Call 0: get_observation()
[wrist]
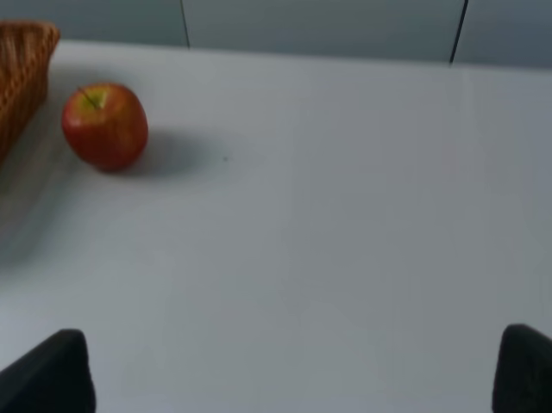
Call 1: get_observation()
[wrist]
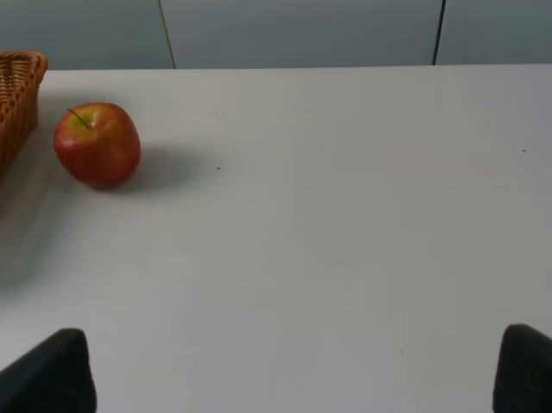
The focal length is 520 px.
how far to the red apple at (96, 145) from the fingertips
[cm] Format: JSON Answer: {"estimate_cm": 41.6}
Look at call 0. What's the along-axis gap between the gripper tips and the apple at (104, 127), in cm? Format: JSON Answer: {"estimate_cm": 38.1}
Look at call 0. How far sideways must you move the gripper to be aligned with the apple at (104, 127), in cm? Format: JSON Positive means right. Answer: {"right_cm": -16.1}
